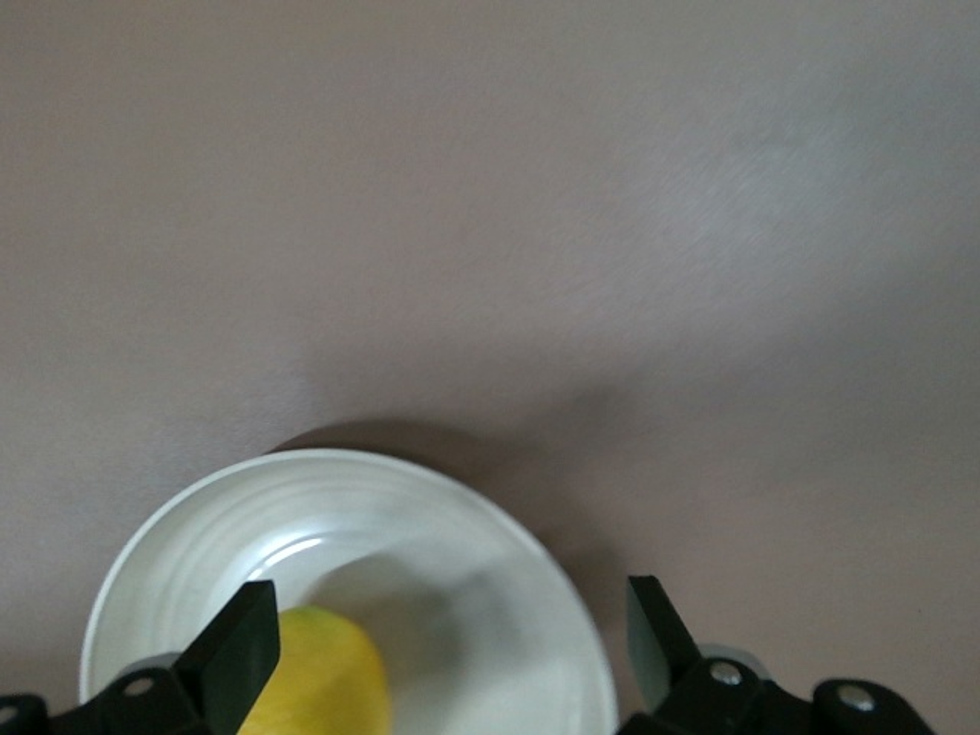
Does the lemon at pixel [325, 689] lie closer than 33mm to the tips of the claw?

no

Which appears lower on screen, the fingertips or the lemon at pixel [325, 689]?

the lemon at pixel [325, 689]

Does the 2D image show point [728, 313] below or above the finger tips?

above

